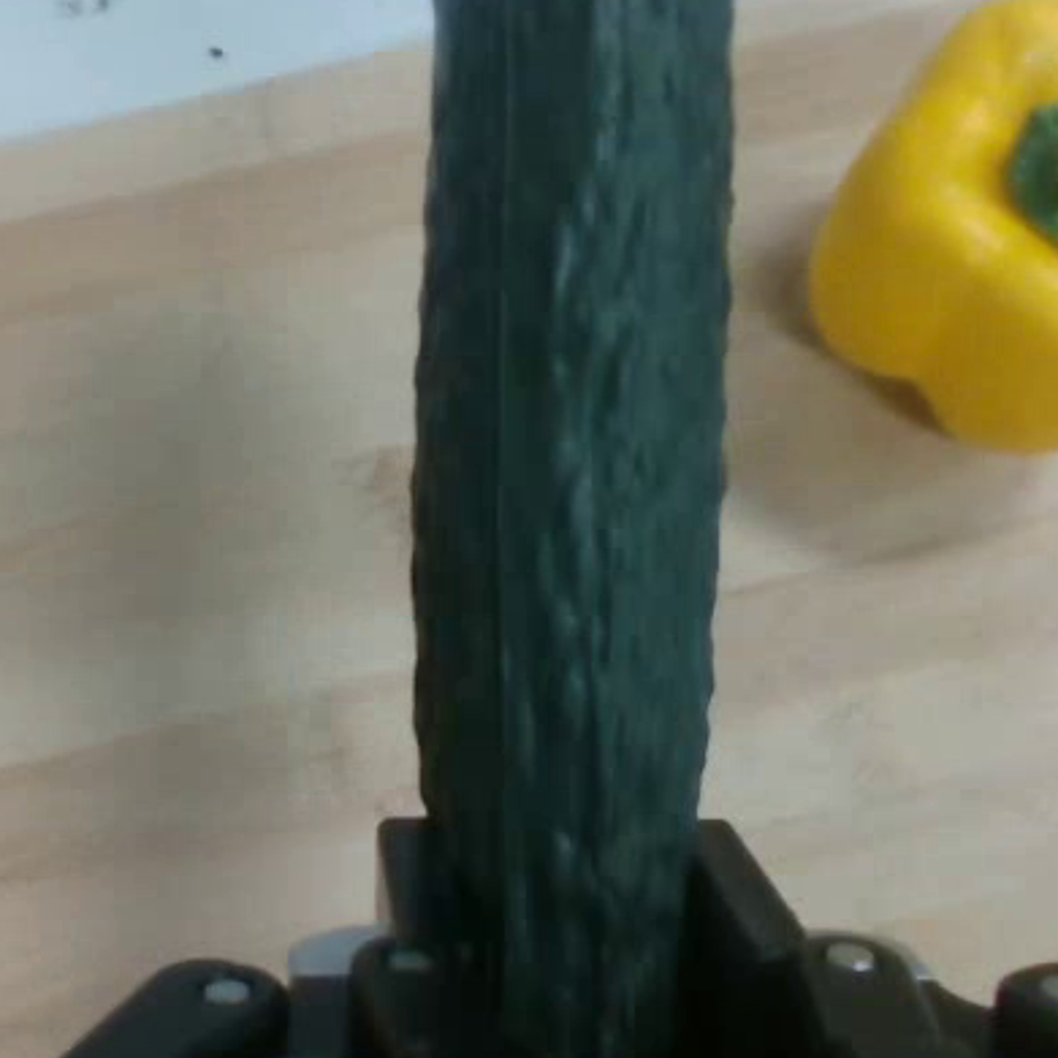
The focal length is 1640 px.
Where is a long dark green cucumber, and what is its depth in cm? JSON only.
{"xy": [573, 508], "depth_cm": 15.0}
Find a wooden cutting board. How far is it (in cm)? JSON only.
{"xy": [20, 590], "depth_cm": 33.8}
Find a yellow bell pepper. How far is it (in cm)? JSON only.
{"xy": [991, 223], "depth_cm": 28.0}
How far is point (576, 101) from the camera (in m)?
0.15
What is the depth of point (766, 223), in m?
0.36
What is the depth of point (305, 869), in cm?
32.5
